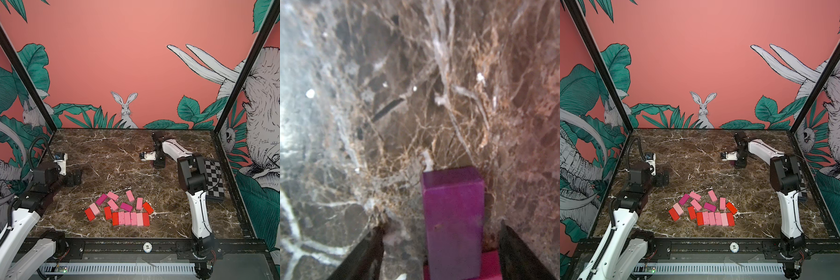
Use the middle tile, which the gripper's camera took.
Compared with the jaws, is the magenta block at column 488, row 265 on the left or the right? Right
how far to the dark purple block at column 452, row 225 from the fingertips About 1.5 centimeters
